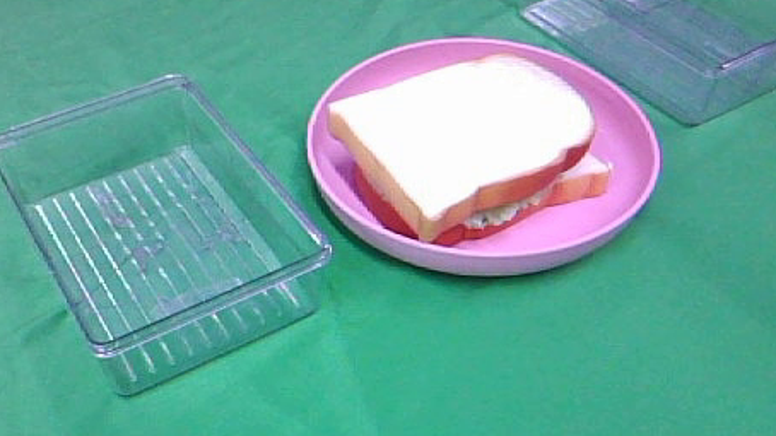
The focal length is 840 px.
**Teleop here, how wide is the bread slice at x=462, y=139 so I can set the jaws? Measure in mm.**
138 millimeters.

